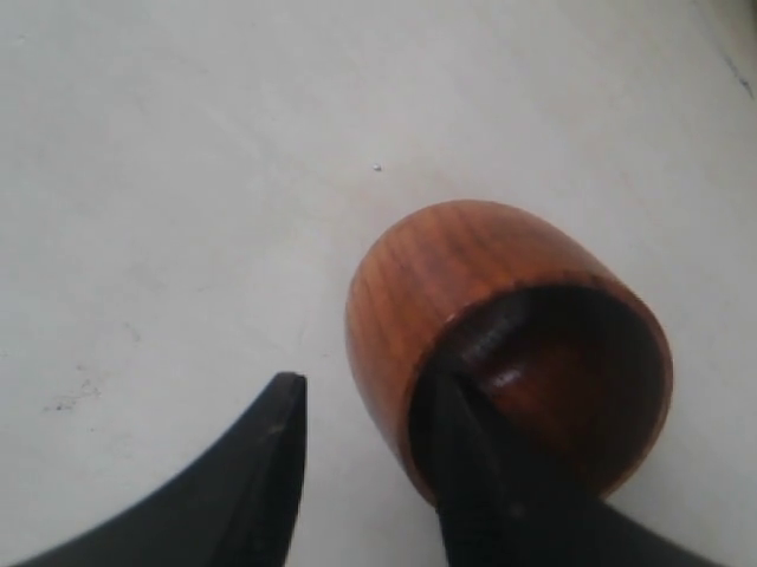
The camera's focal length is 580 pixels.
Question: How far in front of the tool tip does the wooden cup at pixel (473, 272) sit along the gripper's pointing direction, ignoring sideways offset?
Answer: 1.8 cm

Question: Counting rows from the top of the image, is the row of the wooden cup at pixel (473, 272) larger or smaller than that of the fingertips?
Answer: smaller

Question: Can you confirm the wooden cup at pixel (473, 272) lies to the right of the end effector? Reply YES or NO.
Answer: YES

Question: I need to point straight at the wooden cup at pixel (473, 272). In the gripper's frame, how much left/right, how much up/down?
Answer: right by 2.2 cm, up by 2.4 cm

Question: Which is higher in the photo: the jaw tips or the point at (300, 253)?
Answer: the point at (300, 253)

